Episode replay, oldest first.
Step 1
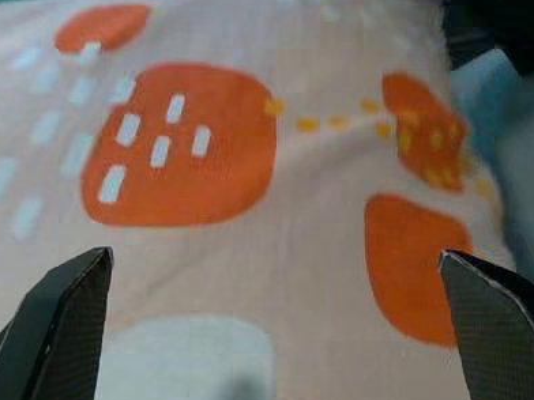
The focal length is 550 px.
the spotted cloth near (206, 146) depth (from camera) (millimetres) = 208
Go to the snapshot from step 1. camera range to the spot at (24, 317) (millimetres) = 81
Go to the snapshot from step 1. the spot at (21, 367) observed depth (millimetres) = 72
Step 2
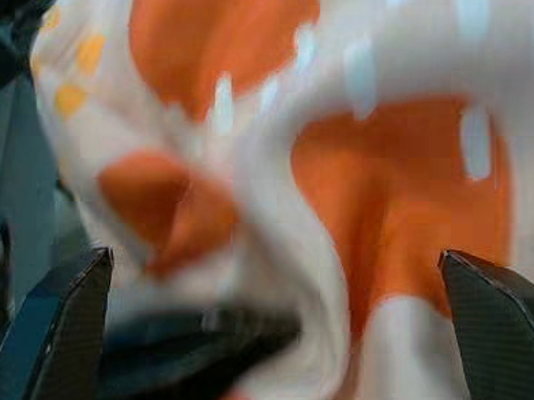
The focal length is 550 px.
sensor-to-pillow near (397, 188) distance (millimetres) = 117
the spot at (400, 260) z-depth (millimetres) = 112
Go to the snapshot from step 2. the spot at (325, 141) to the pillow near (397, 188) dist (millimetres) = 18
